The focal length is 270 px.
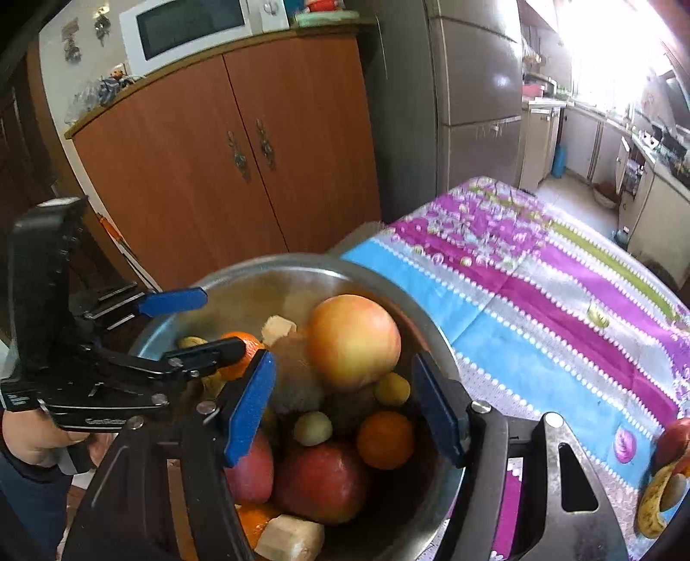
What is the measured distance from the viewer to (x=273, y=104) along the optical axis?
1.869 feet

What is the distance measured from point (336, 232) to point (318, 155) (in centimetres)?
28.3

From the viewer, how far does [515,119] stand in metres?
0.760

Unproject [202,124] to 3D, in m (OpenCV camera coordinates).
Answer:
(-0.356, -0.405, 0.503)

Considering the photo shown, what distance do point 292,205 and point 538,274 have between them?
692 millimetres

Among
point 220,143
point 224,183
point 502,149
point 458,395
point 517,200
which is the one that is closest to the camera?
point 458,395

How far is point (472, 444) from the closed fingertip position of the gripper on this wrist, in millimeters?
78

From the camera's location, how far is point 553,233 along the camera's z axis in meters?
0.348

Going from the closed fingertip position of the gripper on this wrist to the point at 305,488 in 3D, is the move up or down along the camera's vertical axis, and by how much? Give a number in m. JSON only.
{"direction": "down", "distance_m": 0.101}

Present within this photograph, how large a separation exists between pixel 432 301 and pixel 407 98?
0.735 m

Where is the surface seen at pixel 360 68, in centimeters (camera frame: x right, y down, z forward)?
(4.9, -67.7, 61.5)

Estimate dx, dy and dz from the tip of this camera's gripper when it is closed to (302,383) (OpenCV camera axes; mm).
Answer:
(-32, 35, 56)

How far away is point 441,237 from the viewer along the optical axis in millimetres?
382

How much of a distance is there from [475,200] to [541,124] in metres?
1.589

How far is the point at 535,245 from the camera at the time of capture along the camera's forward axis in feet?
1.096

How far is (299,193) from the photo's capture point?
0.776 metres

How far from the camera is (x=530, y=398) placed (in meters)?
0.198

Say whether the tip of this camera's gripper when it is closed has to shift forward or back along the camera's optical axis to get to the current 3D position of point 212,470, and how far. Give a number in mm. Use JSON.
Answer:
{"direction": "back", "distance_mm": 82}

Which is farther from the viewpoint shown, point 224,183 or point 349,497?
point 224,183

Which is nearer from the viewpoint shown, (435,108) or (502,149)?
(435,108)

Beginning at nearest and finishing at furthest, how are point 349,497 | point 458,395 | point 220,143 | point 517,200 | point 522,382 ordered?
point 458,395 → point 349,497 → point 522,382 → point 517,200 → point 220,143

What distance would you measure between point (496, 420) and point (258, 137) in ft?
2.476

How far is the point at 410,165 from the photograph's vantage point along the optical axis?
853 mm

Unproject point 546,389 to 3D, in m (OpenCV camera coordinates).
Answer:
(0.207, 0.106, 0.197)

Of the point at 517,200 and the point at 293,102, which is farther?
the point at 293,102

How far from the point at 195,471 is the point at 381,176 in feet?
3.525

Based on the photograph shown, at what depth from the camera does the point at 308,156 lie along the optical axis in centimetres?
72.1
